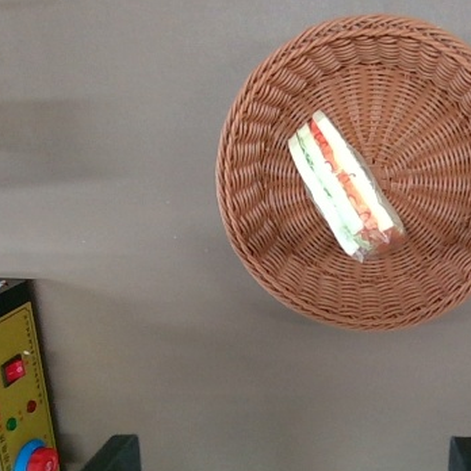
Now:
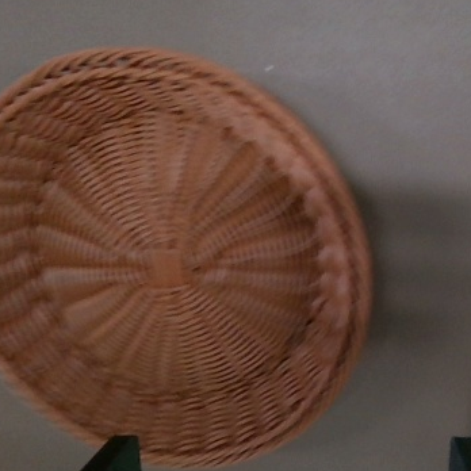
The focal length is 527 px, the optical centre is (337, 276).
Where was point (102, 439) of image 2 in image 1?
[327, 313]
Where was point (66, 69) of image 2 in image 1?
[318, 34]
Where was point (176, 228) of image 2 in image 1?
[372, 150]
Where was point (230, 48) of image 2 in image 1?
[411, 15]
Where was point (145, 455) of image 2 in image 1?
[360, 322]
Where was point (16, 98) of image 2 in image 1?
[281, 57]
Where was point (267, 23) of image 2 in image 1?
out of view
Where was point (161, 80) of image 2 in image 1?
[385, 36]
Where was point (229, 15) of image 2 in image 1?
out of view
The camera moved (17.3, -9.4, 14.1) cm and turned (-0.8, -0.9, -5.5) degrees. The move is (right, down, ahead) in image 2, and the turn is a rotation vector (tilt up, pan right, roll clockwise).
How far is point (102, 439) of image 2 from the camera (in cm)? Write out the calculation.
Match in image 1: (327, 313)
Lens distortion: small
Corrected for the turn = (327, 313) rotated by (0.8, 0.9, 5.5) degrees = (332, 305)
Disparity in x = 332 - 102 = 230 px
Pixels from centre = 332 - 337 = -5 px
Depth = (focal length × move right - pixels from centre × move ahead) / disparity = (527 × 17.3 - (-5) × 14.1) / 230 = (9117.1 - (-70.5)) / 230 = 9187.6 / 230 = 39.9 cm
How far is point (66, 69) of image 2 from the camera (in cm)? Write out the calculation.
Match in image 1: (318, 34)
Lens distortion: small
Corrected for the turn = (318, 34) rotated by (0.8, 0.9, 5.5) degrees = (350, 25)
Disparity in x = 350 - 66 = 284 px
Pixels from centre = 350 - 337 = 13 px
Depth = (focal length × move right - pixels from centre × move ahead) / disparity = (527 × 17.3 - 13 × 14.1) / 284 = (9117.1 - 183.3) / 284 = 8933.8 / 284 = 31.5 cm
